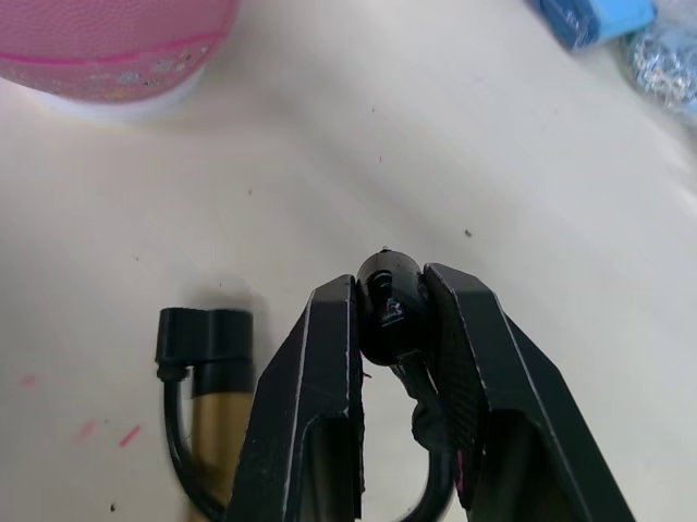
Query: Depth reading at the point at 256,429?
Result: 0.060m or so.
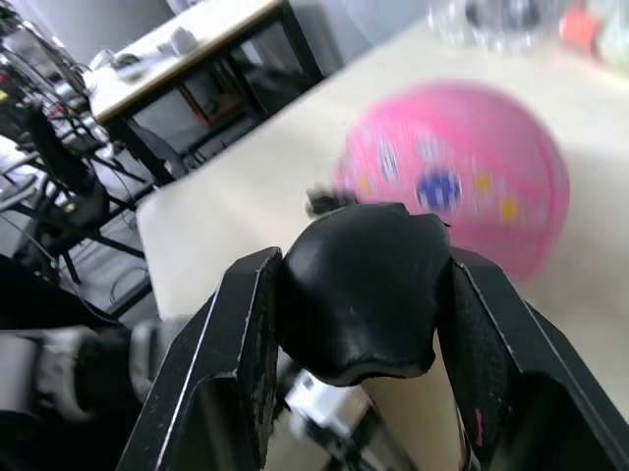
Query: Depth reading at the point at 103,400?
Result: 0.281m or so.
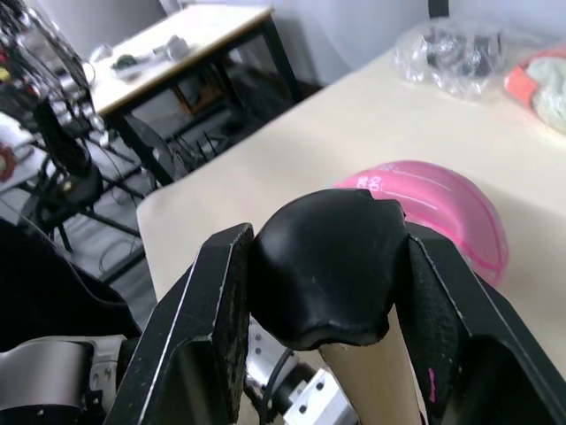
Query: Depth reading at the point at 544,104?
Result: 0.475m or so.
